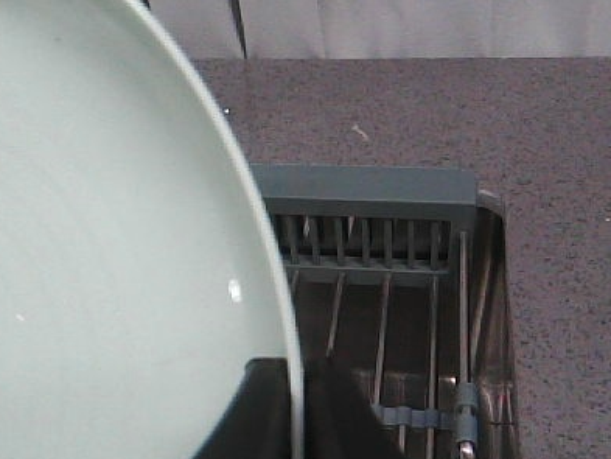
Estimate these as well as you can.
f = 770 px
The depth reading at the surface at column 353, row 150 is fifty-eight centimetres.
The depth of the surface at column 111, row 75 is fifteen centimetres.
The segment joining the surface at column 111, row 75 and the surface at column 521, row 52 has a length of fifty-six centimetres.
